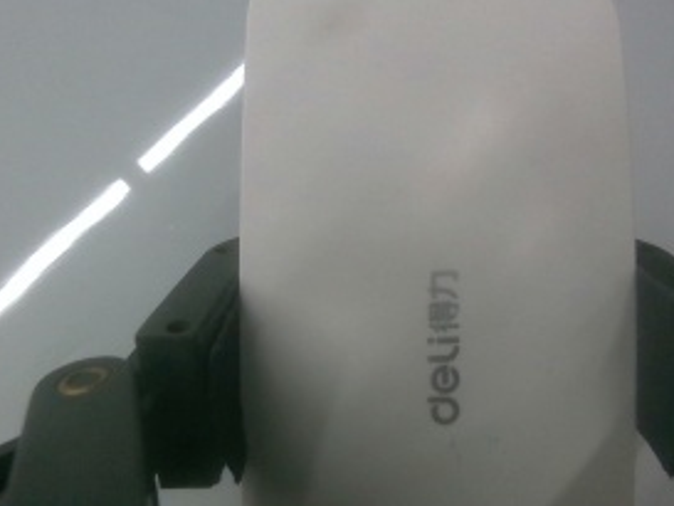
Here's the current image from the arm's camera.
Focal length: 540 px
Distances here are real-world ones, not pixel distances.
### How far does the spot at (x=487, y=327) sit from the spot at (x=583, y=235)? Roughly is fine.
2 cm

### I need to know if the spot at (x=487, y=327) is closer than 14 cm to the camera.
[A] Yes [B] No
[A]

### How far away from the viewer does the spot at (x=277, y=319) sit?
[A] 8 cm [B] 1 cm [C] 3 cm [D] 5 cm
[A]

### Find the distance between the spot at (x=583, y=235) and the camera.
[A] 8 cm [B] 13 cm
[A]

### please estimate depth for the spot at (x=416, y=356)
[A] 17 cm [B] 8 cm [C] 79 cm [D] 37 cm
[B]

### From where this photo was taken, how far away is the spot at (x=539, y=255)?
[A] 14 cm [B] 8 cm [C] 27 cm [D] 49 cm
[B]

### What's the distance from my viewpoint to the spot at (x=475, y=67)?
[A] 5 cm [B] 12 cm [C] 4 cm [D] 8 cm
[D]

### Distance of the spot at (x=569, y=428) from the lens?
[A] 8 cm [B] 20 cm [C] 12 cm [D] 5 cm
[A]

